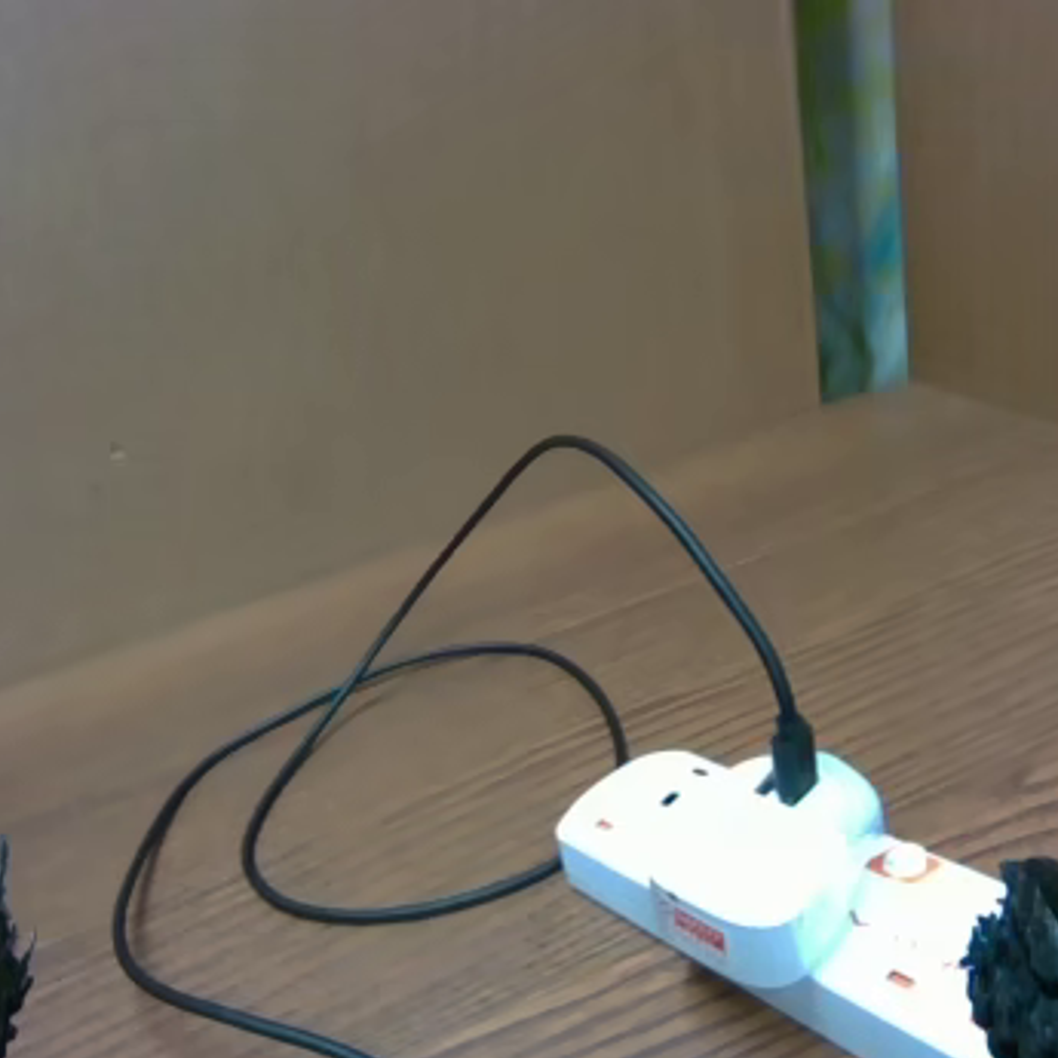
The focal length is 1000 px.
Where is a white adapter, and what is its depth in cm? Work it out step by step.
Location: (805, 903)
Endpoints: (760, 999), (878, 802)
Size in the image = √((878 − 760)² + (999 − 802)²) = 230 px
Real size ≈ 6.6 cm
Depth = focal length × real size ÷ size in the image = 1000 × 6.6 ÷ 230 = 28.7 cm
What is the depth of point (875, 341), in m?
0.749
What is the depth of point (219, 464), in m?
0.599
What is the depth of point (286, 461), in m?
0.612
